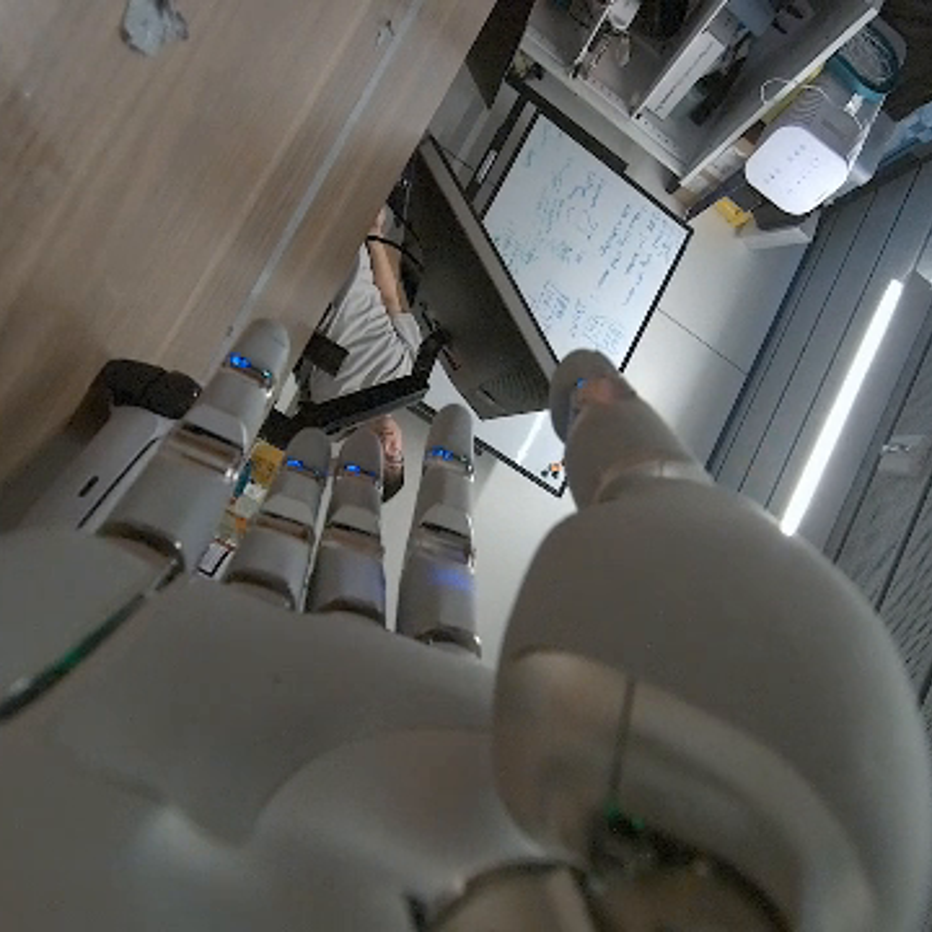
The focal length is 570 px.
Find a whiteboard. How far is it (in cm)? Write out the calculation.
Pixel: (591, 244)
Endpoints: (489, 203), (658, 294)
Size in pixels = sqrt((658 - 489)**2 + (294 - 203)**2) = 192 px
Real size ~ 74.3 cm
Depth = focal length * real size / size in pixels = 570 * 74.3 / 192 = 220.6 cm
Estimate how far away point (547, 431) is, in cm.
222.7
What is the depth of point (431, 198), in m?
0.781
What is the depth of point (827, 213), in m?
2.749
